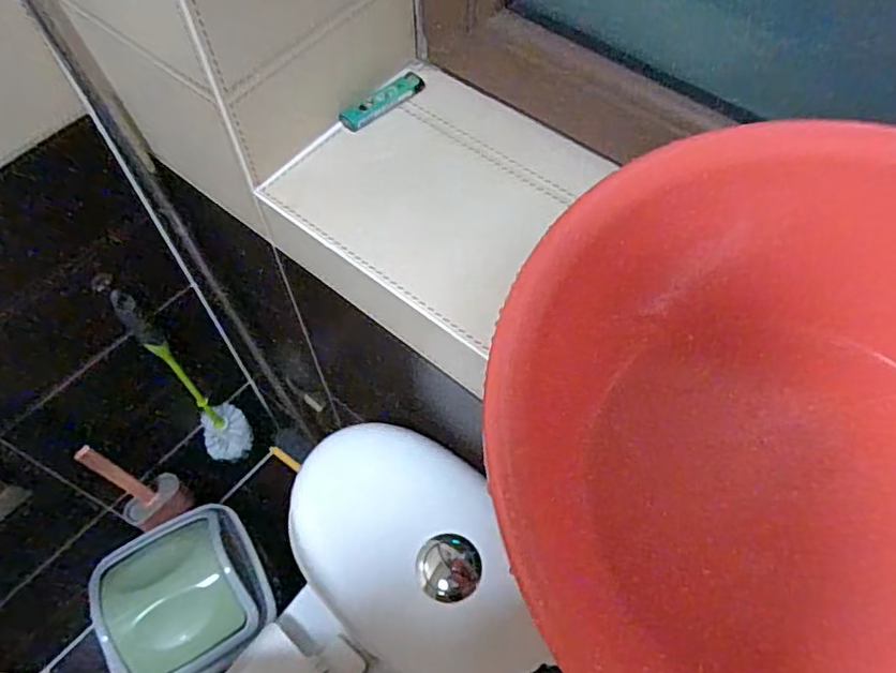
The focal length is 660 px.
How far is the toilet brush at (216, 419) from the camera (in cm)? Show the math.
Opposite edges: (121, 290), (234, 461)
Actual size across the line of sight ≈ 30.4 cm
Size in the image = √((234 − 121)² + (461 − 290)²) = 205 px
Depth = focal length × actual size / size in the image = 660 × 30.4 / 205 = 97.9 cm
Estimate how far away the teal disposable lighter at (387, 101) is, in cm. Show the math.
Opposite edges: (342, 125), (420, 77)
Actual size across the line of sight ≈ 7.8 cm
Size in the image = √((420 − 342)² + (125 − 77)²) = 92 px
Depth = focal length × actual size / size in the image = 660 × 7.8 / 92 = 56.0 cm
